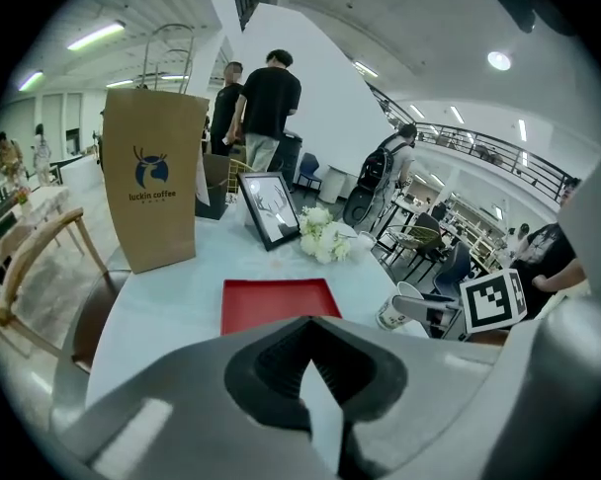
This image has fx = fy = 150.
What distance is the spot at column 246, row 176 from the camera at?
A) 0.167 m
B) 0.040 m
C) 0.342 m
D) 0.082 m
C
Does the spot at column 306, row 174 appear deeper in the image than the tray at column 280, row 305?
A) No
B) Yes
B
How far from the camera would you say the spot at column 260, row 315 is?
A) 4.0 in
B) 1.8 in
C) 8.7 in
C
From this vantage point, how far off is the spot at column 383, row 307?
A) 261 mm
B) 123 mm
A
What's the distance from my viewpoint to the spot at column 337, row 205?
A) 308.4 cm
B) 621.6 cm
A
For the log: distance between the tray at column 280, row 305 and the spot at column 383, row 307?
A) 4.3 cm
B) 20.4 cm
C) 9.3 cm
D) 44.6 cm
B
